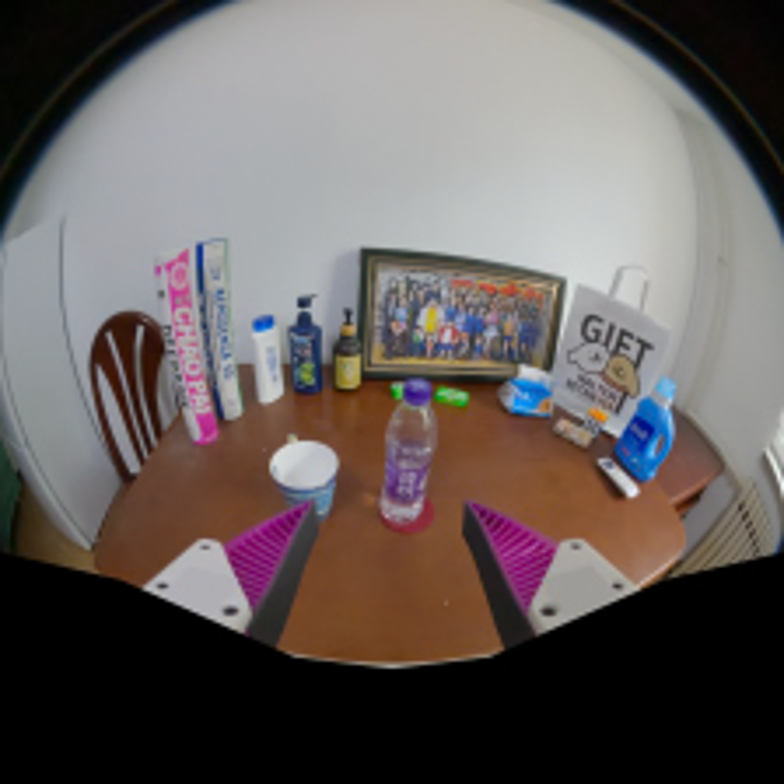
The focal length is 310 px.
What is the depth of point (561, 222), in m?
0.73
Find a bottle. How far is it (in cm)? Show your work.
Position in the image: (411, 435)
Edge pixels: (385, 450), (431, 452)
Apparent size = √((431 - 385)² + (452 - 450)²) = 46 px
True size ≈ 5.6 cm
Distance from the camera = focal length · true size / apparent size = 310 · 5.6 / 46 = 37.7 cm
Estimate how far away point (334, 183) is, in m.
0.64
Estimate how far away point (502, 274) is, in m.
0.77
